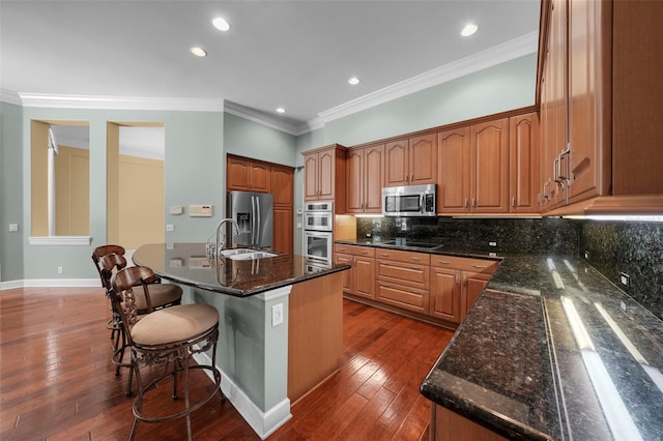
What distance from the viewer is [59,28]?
8.29 feet

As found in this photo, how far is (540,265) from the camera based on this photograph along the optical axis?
6.71ft

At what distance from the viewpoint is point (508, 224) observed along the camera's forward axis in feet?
9.27

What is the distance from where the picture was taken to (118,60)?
10.1 ft

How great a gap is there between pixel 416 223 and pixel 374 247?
0.78 metres

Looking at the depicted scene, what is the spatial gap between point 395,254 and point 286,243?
2.93 meters

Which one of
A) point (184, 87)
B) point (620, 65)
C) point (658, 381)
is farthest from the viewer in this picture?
point (184, 87)

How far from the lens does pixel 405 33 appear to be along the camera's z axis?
8.42 feet

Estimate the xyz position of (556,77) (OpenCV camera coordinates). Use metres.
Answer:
(1.06, -0.67, 1.12)

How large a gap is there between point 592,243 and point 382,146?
2.49 m

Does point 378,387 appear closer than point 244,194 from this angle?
Yes

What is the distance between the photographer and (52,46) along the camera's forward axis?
279 centimetres

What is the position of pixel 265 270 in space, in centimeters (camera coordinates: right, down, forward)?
(-43, 33, 158)

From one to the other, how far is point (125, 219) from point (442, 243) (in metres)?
8.14

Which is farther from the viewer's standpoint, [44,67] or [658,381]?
[44,67]

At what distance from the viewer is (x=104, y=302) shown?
3496mm

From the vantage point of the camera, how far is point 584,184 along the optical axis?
0.66 m

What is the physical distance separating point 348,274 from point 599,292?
2603 mm

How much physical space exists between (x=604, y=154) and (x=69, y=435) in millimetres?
2696

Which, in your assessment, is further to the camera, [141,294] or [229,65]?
[229,65]

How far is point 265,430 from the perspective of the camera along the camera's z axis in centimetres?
138

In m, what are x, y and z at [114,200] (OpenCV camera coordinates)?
(-3.91, -0.36, 4.31)

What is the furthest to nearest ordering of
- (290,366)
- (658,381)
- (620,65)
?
(290,366), (658,381), (620,65)
